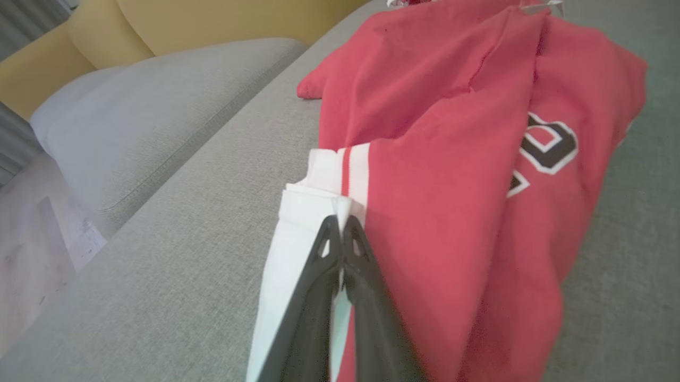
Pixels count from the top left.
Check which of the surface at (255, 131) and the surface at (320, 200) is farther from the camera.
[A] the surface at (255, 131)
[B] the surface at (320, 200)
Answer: A
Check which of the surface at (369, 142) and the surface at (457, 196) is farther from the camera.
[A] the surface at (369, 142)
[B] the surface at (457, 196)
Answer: A
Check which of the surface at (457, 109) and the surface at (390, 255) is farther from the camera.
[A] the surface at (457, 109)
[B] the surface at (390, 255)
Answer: A
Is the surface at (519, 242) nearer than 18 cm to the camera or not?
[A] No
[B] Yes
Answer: B
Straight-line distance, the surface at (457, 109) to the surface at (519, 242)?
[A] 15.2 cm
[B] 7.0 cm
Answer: B
